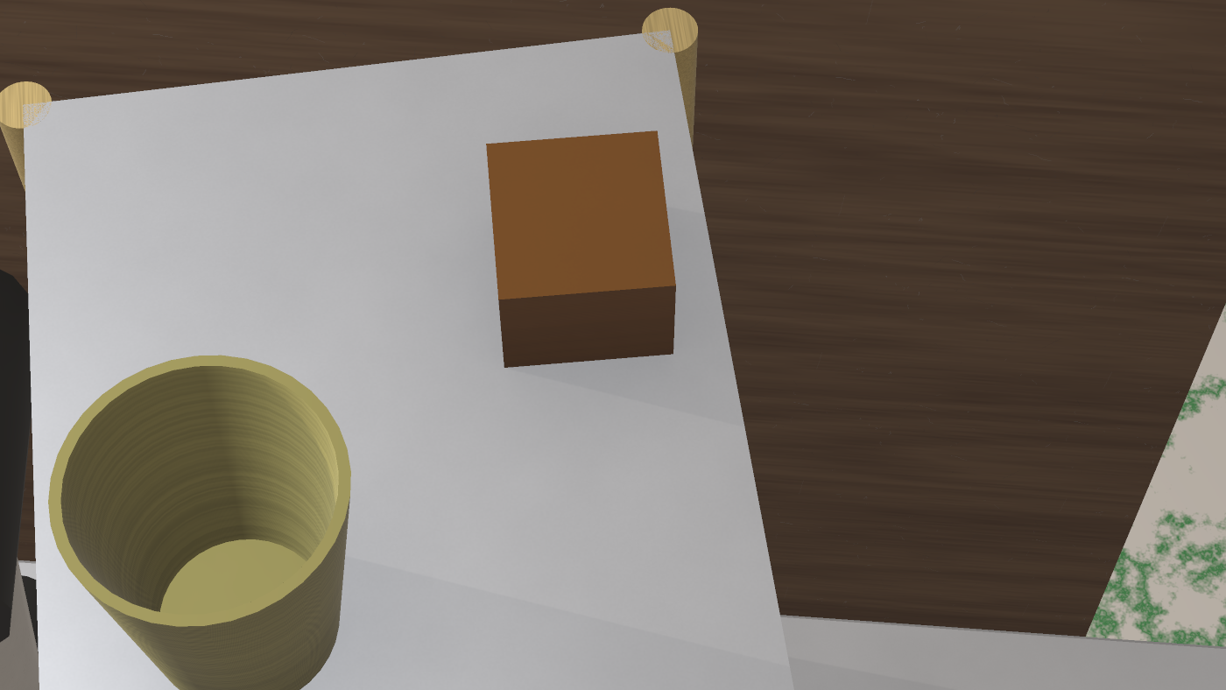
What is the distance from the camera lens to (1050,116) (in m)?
1.256

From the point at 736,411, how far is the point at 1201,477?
1654mm

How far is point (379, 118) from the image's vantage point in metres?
0.747

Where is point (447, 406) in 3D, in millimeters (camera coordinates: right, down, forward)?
(-47, 17, 698)

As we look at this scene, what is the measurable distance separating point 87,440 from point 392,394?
11.6 cm

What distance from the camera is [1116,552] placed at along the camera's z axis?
5.551 ft

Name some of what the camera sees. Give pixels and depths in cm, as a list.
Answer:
- block (581, 249): 67.9 cm

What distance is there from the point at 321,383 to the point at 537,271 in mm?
74

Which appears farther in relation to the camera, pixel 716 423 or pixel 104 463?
pixel 716 423

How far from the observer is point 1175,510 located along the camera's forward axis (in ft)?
7.389

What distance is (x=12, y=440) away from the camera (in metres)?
0.805

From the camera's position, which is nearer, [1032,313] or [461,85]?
[461,85]

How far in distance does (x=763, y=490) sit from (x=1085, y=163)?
1.432 ft

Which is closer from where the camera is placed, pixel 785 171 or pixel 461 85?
pixel 461 85

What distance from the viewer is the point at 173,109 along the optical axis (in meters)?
0.749

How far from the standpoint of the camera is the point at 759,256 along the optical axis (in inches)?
54.93

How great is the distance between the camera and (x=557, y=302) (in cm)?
67.5

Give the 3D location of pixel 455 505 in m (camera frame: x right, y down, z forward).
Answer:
(-0.043, 0.044, 0.683)
